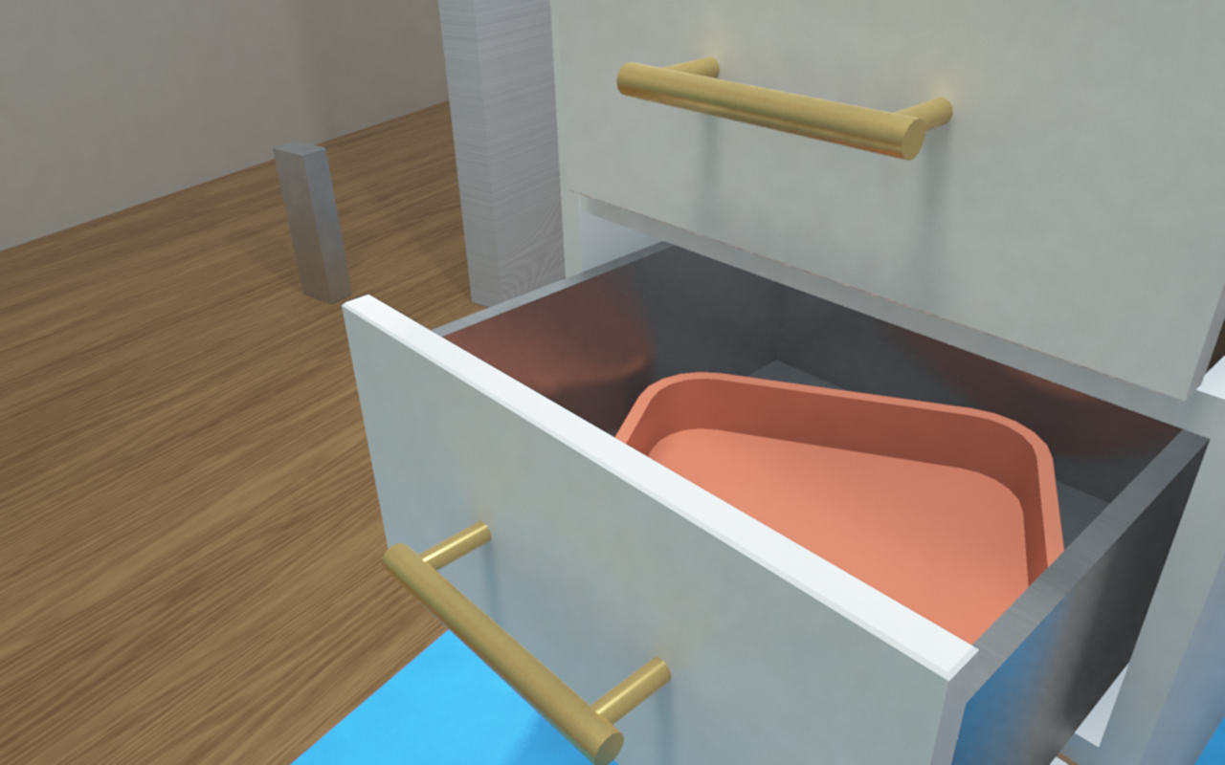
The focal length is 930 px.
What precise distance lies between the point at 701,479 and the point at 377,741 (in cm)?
23.9

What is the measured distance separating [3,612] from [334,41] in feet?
9.571

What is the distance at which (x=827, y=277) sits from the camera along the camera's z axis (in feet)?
1.040

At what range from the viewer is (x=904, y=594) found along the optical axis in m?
0.377

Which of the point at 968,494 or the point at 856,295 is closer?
the point at 856,295

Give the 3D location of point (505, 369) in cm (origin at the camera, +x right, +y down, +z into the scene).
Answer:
(-4.7, -0.6, 40.5)

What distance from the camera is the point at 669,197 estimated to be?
360 millimetres

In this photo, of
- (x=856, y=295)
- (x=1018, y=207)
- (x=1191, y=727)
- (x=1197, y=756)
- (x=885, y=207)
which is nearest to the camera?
(x=1018, y=207)

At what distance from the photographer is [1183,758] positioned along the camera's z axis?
1.390 feet

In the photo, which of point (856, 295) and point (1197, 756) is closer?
point (856, 295)

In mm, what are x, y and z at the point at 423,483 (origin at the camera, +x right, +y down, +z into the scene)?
(-72, 38, 353)

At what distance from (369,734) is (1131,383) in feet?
1.407

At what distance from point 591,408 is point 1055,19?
0.272m

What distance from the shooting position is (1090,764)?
32.4 cm

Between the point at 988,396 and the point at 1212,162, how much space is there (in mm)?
247

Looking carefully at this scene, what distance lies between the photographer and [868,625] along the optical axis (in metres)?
0.201

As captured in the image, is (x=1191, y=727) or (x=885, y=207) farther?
(x=1191, y=727)

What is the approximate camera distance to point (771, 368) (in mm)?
545

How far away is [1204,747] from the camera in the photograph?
0.492m

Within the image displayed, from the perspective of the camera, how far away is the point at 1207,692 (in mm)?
385

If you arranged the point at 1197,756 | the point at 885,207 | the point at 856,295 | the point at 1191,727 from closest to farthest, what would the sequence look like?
the point at 885,207, the point at 856,295, the point at 1191,727, the point at 1197,756

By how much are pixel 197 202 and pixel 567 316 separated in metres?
3.261

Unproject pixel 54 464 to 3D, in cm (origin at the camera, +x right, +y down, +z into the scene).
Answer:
(-113.8, 16.7, 188.9)
